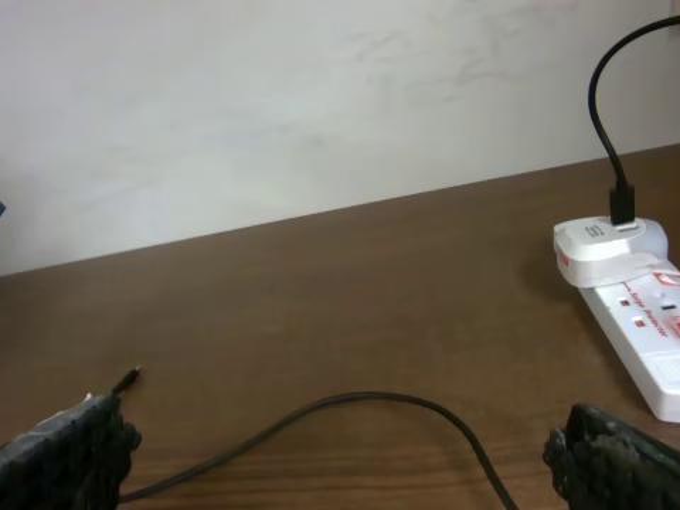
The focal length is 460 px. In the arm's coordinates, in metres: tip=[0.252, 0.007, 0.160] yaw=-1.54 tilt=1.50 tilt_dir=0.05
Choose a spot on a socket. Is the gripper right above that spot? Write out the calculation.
Socket: pixel (655, 333)
Spot straight below the gripper: below the picture
Gap right in the picture ≈ 0.159 m
Gap up in the picture ≈ 0.160 m
Picture right, in the arm's axes = (cos(yaw), sin(yaw)) = (cos(-1.54), sin(-1.54)) = (0.031, -1.000)
Picture up, in the arm's axes = (-sin(yaw), cos(yaw)) = (1.000, 0.031)
Move = gap right × picture right + gap up × picture up = 0.159 × (0.031, -1.000) + 0.160 × (1.000, 0.031) = (0.165, -0.154) m
Goal = tip + move = (0.252, 0.007) + (0.165, -0.154) = (0.417, -0.147) m
Distance to move = √(0.165² + (-0.154)²) = 0.226 m
Lined up (within 0.02 m)? 0.226 ≥ 0.02, so no
